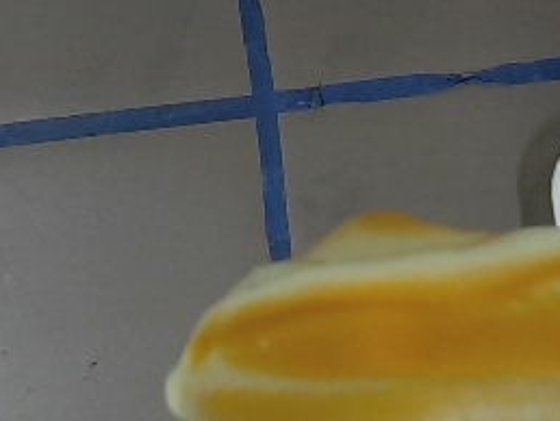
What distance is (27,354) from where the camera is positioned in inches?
18.41

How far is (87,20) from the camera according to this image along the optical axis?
44.8 centimetres

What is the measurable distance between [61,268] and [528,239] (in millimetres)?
340

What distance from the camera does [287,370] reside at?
0.474 feet

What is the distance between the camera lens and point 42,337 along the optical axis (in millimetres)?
467

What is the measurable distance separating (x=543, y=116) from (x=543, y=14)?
0.045 m

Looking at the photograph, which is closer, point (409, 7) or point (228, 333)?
point (228, 333)

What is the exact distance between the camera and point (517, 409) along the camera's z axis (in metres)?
0.139

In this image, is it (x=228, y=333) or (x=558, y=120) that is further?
(x=558, y=120)

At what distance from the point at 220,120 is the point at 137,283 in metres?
0.084

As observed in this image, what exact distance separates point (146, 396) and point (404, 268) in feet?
1.120

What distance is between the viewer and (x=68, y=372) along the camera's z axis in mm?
470

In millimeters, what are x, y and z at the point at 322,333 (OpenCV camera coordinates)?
(6, 18, 146)

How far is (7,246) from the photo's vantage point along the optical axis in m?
0.460

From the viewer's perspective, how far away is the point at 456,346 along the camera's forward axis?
0.142 metres

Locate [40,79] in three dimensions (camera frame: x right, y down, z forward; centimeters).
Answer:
(-10.5, -5.7, 45.1)

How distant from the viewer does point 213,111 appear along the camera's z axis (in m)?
0.455

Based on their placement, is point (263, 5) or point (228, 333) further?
point (263, 5)

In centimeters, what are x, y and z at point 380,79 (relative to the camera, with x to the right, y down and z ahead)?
(4.5, -5.9, 45.6)

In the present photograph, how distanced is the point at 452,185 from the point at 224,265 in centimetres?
11.2

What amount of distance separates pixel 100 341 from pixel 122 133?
97mm
